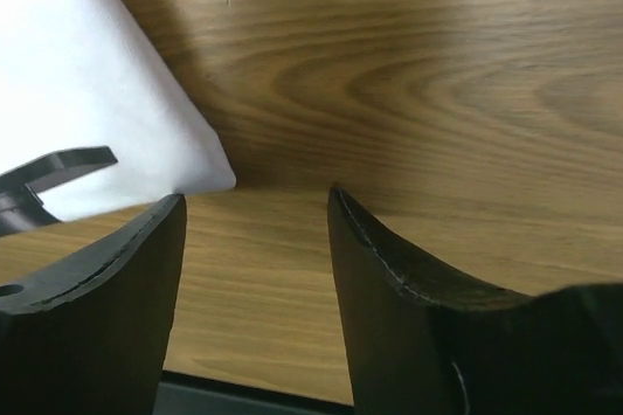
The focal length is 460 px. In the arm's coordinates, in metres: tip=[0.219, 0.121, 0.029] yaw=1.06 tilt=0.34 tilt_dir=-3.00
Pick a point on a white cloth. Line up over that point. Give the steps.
White cloth: at (25, 59)
Going straight down, the gripper lands at: (260, 191)
Offset right in the picture ≈ -0.063 m
Offset up in the picture ≈ 0.049 m
Picture right, in the arm's axes = (cos(yaw), sin(yaw)) = (cos(1.06), sin(1.06)) = (0.489, 0.872)
Picture up, in the arm's axes = (-sin(yaw), cos(yaw)) = (-0.872, 0.489)
Move = offset right × picture right + offset up × picture up = -0.063 × (0.489, 0.872) + 0.049 × (-0.872, 0.489) = (-0.074, -0.031) m
Target = tip + move = (0.219, 0.121) + (-0.074, -0.031) = (0.145, 0.090) m
Length of the move = √((-0.074)² + (-0.031)²) = 0.080 m
Lined up already (within 0.02 m)? 0.080 ≥ 0.02, so no
